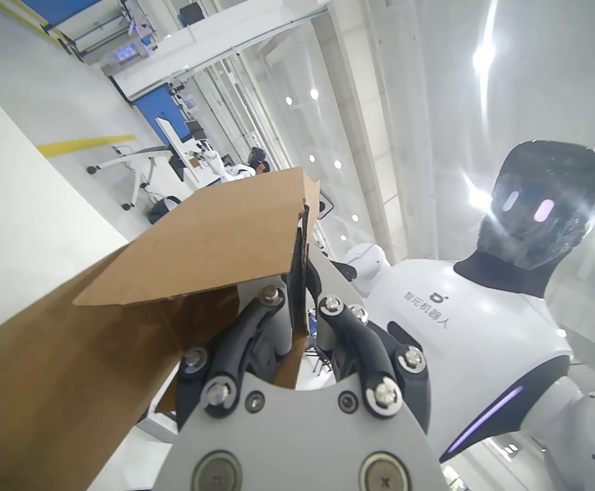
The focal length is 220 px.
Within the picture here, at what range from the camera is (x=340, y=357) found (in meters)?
0.082

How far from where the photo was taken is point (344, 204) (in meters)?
6.252

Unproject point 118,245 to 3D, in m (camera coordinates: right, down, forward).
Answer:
(-0.452, 0.000, 0.523)

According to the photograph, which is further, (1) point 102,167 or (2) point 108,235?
(1) point 102,167

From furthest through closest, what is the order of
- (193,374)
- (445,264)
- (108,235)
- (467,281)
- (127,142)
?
(127,142)
(108,235)
(445,264)
(467,281)
(193,374)

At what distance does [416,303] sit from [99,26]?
5.184 metres

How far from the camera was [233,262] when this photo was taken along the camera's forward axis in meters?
0.084

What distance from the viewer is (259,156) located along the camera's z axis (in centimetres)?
267.3

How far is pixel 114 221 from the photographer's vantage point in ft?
5.888

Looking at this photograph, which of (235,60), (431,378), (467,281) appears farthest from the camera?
(235,60)

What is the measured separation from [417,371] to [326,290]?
0.145ft

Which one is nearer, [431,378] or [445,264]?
[431,378]

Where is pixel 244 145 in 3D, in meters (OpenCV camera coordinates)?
(-1.584, -2.681, 5.874)

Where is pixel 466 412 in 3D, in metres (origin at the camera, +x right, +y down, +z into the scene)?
(0.206, 0.213, 0.265)

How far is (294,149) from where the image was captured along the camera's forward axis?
6232 mm

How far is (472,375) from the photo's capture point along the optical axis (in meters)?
0.266

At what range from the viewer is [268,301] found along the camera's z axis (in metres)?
0.089

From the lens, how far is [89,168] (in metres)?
1.818

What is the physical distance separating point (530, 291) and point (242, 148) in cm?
649.6

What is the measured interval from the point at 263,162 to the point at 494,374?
2.956 metres

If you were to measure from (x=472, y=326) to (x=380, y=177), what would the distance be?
16.004 feet

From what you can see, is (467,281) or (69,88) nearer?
(467,281)

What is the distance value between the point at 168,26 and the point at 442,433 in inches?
247.23
